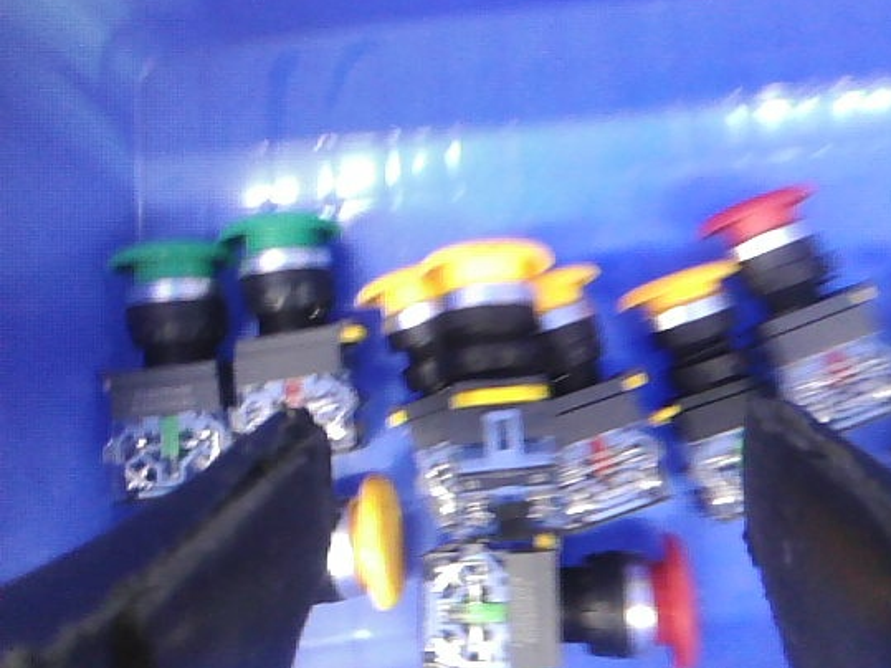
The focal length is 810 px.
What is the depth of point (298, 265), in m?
0.25
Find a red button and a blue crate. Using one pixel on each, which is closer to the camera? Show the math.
Red button: pixel (670, 605), depth ≈ 22.9 cm
Blue crate: pixel (496, 128), depth ≈ 29.4 cm
Comparison: 22.9 < 29.4
Answer: red button
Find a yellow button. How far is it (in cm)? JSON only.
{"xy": [377, 541], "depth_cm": 23.2}
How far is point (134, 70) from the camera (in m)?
0.29
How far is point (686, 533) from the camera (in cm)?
26.3
